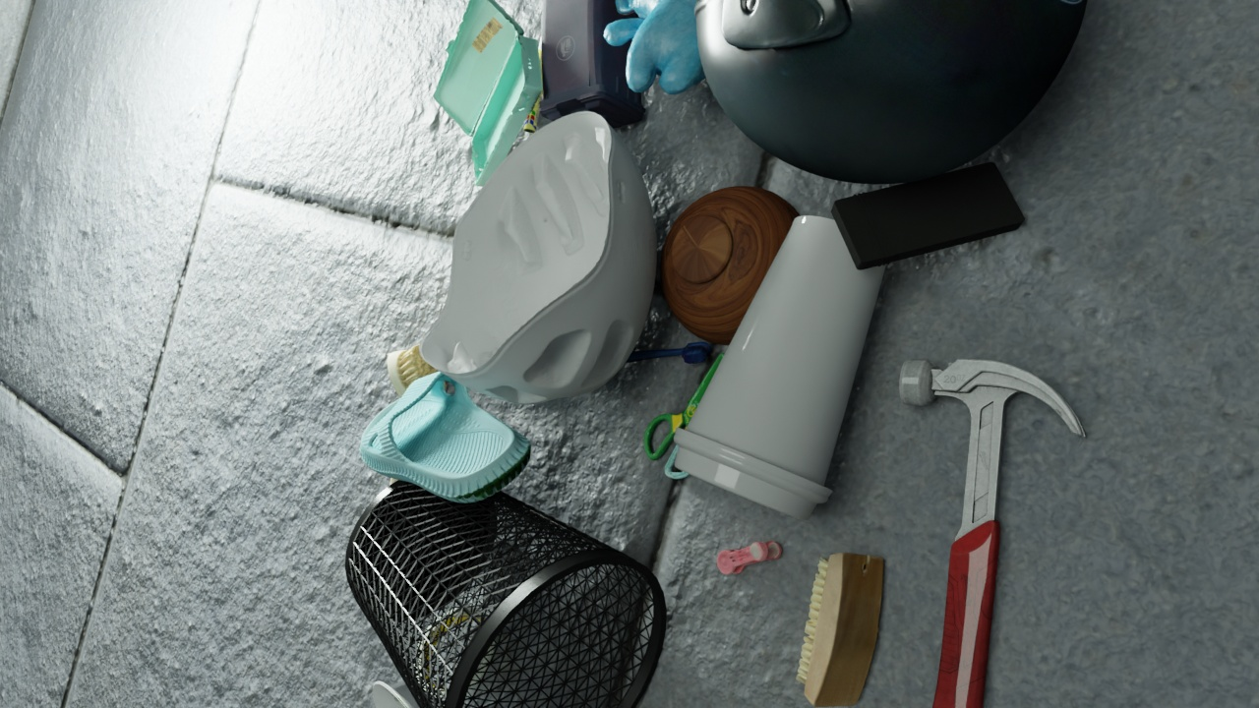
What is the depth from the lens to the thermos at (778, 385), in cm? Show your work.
Opposite edges: (832, 218), (690, 475)
Actual span parallel to the image plane ≈ 23.4 cm
Span in pixels = sqrt((832 - 690)^2 + (475 - 218)^2) = 294 px
Focal length ≈ 900 px
Distance from the camera = focal length * actual span / span in pixels = 900 * 23.4 / 294 = 71.6 cm
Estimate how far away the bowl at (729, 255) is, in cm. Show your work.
Opposite edges: (766, 189), (689, 331)
Actual span parallel to the image plane ≈ 14.3 cm
Span in pixels = sqrt((766 - 689)^2 + (331 - 189)^2) = 162 px
Distance from the camera = focal length * actual span / span in pixels = 900 * 14.3 / 162 = 79.4 cm
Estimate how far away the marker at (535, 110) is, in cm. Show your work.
Opposite edges: (541, 45), (526, 133)
Actual span parallel to the image plane ≈ 10.0 cm
Span in pixels = sqrt((541 - 526)^2 + (133 - 45)^2) = 89 px
Distance from the camera = focal length * actual span / span in pixels = 900 * 10.0 / 89 = 101.1 cm
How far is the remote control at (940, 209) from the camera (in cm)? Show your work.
Opposite edges: (842, 237), (1012, 193)
Actual span parallel to the image plane ≈ 13.3 cm
Span in pixels = sqrt((1012 - 842)^2 + (237 - 193)^2) = 176 px
Distance from the camera = focal length * actual span / span in pixels = 900 * 13.3 / 176 = 68.0 cm
